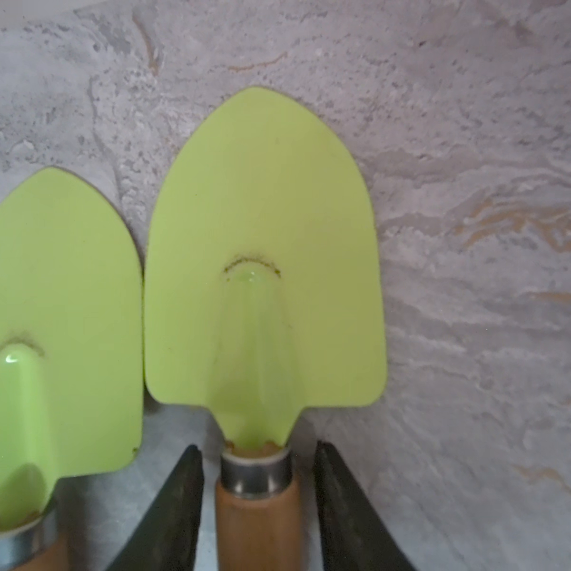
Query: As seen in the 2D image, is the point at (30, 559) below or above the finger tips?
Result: below
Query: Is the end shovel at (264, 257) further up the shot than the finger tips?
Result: yes
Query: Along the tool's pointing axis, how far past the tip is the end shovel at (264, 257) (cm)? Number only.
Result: 2.1
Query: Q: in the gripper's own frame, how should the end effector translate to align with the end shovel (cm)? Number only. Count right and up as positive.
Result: 0.0, 5.3
